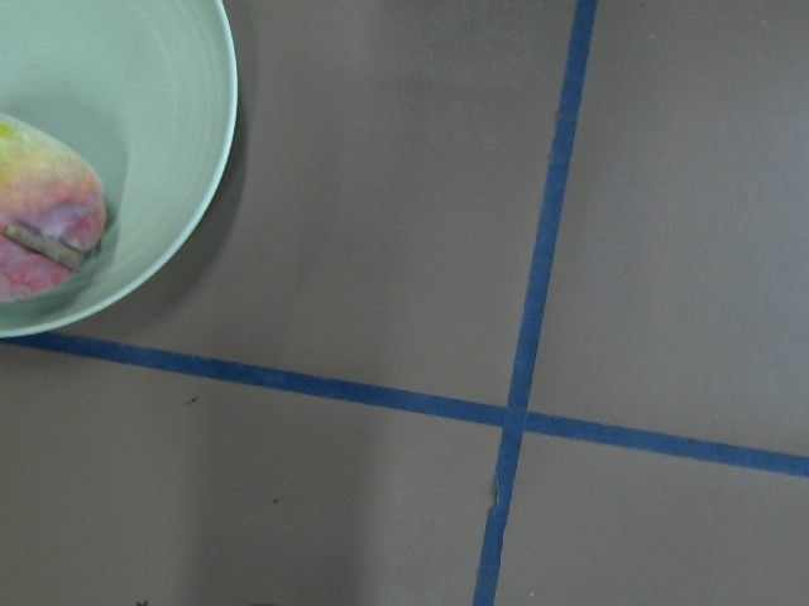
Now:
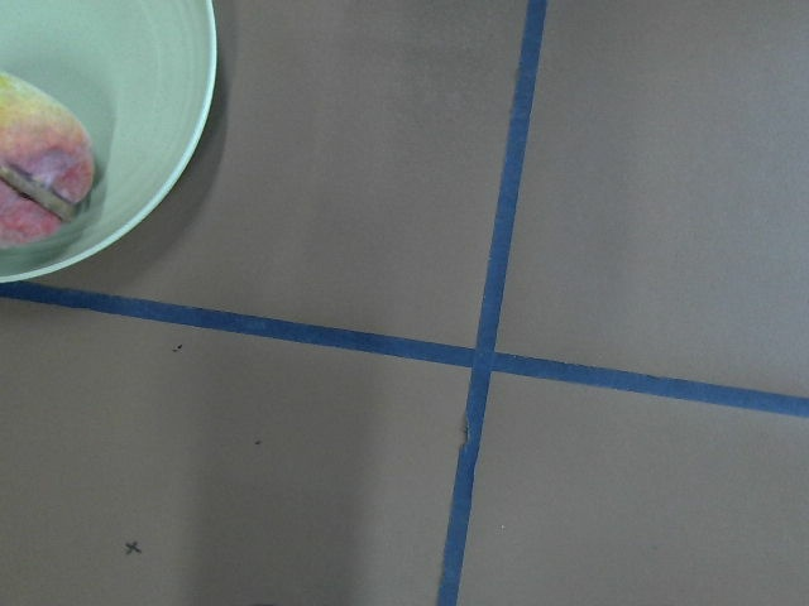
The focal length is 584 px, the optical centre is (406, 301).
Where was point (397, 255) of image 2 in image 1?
[425, 307]
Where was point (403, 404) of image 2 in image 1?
[430, 465]
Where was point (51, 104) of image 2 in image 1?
[60, 151]
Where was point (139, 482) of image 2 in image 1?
[151, 541]
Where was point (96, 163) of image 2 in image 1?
[108, 208]
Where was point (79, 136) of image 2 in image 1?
[90, 185]
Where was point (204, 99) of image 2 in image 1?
[223, 143]
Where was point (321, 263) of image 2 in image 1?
[345, 314]
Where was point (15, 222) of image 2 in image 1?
[23, 278]
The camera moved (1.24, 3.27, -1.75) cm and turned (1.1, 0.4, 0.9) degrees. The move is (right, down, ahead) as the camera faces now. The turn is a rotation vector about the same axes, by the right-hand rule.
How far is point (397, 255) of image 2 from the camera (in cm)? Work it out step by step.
Match in image 1: (425, 307)
Lens distortion: small
Without the rotation = (425, 307) rotated by (-1.1, -0.4, -0.9) degrees = (421, 318)
Shift in y = 318 − 255 = 63 px
Pixels from centre = 318 − 301 = 17 px
Depth = (focal length × move down − pixels from centre × move ahead) ÷ shift = (584 × 3.27 − 17 × (-1.75)) ÷ 63 = (1909.68 − (-29.75)) ÷ 63 = 1939.43 ÷ 63 = 30.8 cm
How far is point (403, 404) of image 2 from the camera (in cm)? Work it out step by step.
Match in image 1: (430, 465)
Lens distortion: small
Without the rotation = (430, 465) rotated by (-1.1, -0.4, -0.9) degrees = (429, 477)
Shift in y = 477 − 404 = 73 px
Pixels from centre = 477 − 301 = 176 px
Depth = (focal length × move down − pixels from centre × move ahead) ÷ shift = (584 × 3.27 − 176 × (-1.75)) ÷ 73 = (1909.68 − (-308)) ÷ 73 = 2217.68 ÷ 73 = 30.4 cm
